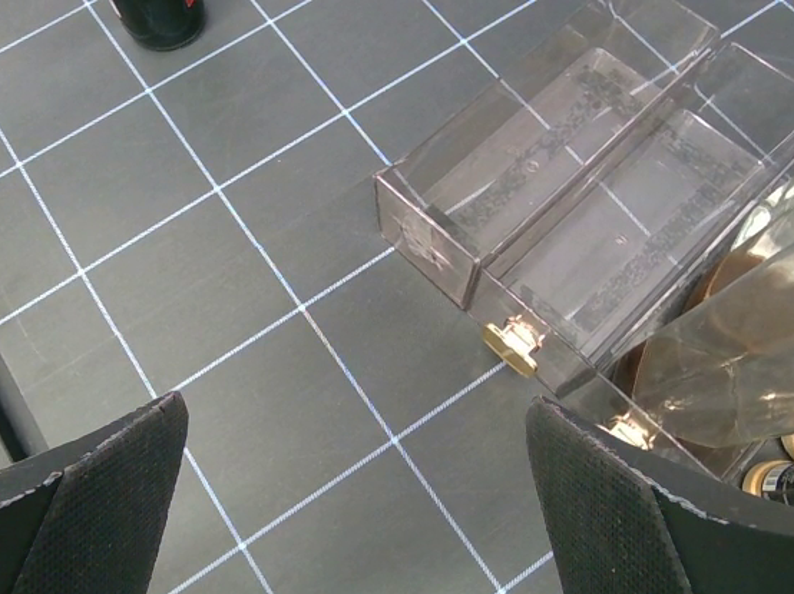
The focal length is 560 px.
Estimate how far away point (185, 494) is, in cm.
33.6
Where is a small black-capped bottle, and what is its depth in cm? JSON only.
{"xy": [159, 25], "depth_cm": 40.7}
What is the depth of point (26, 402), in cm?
35.6
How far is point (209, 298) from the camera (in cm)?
37.0
